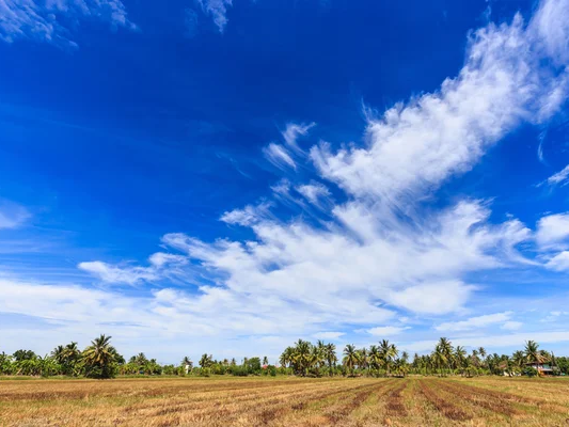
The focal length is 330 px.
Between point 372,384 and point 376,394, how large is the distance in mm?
28220

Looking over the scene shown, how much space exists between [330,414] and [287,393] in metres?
18.5

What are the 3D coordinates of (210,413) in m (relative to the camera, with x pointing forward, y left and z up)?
(20.49, 4.57, -12.60)

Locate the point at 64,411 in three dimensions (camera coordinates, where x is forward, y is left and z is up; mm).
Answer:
(20920, 13853, -12599)

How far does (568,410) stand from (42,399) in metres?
41.4

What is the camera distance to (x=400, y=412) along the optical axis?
22261 mm

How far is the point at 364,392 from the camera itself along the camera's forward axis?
4096 cm

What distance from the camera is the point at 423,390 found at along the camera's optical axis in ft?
152

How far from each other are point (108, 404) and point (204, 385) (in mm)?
32835

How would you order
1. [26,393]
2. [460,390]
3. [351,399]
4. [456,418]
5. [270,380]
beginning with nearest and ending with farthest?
[456,418] → [351,399] → [26,393] → [460,390] → [270,380]

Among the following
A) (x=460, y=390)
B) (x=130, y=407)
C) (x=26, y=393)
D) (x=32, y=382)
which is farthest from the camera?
(x=32, y=382)

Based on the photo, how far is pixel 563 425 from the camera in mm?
16778

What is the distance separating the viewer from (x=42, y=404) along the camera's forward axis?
82.7 feet

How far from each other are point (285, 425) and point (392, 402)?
16293 mm

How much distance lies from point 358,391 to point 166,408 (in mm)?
28824

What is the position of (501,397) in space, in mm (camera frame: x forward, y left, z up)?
(32580, -22011, -18814)

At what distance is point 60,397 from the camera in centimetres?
3068

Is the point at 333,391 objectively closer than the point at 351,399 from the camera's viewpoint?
No

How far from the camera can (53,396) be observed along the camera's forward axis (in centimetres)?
3198

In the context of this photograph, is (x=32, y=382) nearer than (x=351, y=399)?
No

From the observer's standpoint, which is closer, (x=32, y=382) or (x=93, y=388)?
(x=93, y=388)

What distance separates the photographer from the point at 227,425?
1646 centimetres

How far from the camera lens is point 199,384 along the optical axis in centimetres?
5841
